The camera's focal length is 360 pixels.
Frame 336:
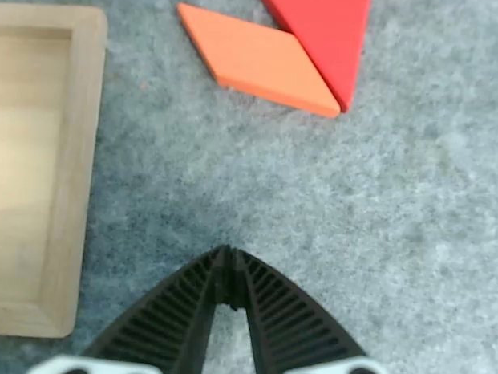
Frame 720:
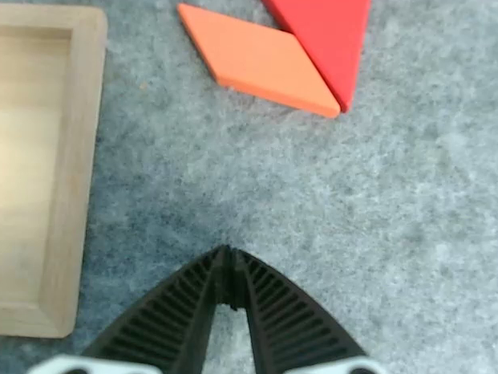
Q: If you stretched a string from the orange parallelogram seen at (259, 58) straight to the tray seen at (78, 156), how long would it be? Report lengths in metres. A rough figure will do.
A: 0.08 m
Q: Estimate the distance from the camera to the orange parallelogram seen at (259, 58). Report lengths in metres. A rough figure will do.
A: 0.14 m
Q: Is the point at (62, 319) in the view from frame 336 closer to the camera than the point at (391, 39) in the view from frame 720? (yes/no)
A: yes
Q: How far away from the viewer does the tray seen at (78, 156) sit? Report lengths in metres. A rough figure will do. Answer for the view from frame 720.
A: 0.13 m
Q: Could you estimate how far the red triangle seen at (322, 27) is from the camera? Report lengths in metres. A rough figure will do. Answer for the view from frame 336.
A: 0.14 m
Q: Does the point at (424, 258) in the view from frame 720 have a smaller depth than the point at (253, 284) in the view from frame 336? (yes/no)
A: no
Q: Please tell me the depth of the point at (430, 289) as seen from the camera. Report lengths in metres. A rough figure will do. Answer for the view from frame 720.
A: 0.13 m
